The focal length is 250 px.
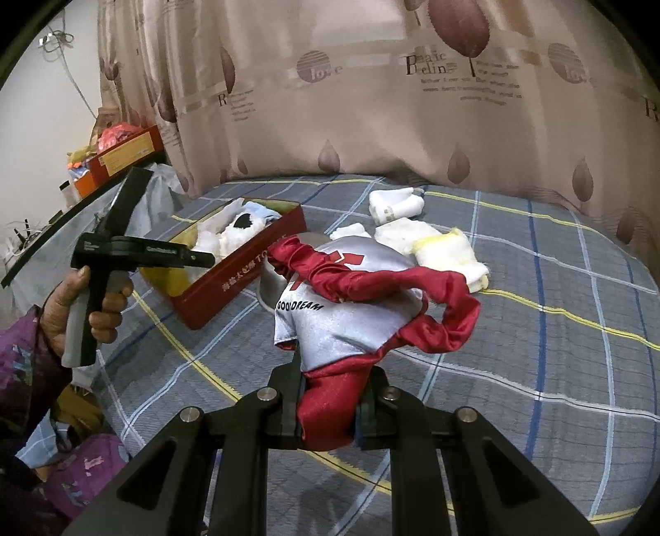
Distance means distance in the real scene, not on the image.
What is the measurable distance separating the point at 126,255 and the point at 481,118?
51.8 centimetres

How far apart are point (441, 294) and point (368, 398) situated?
0.138ft

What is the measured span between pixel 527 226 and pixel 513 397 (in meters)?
0.297

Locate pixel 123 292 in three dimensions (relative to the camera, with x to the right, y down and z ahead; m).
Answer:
(-0.215, 0.012, 0.203)

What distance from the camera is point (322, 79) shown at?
0.407 meters

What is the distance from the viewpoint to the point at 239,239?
0.310 metres

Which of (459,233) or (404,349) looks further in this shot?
(459,233)

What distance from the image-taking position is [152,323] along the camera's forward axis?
0.283m

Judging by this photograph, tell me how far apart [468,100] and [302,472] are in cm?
51.6

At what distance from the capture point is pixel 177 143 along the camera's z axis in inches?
24.87

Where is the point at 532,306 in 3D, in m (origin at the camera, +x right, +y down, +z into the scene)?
(0.224, 0.028, 0.213)

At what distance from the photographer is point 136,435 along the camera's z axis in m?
0.160

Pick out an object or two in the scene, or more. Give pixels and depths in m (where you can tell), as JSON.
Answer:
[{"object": "red-and-silver garment", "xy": [350, 312], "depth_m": 0.093}, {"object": "plaid cover", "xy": [556, 370]}]

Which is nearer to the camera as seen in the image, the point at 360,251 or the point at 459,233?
the point at 360,251

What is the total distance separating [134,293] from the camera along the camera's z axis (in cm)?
35.1

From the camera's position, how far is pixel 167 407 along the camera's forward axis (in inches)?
7.35

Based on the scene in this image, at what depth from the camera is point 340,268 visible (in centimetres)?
10.9

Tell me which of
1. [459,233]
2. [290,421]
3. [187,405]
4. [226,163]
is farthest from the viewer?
[226,163]
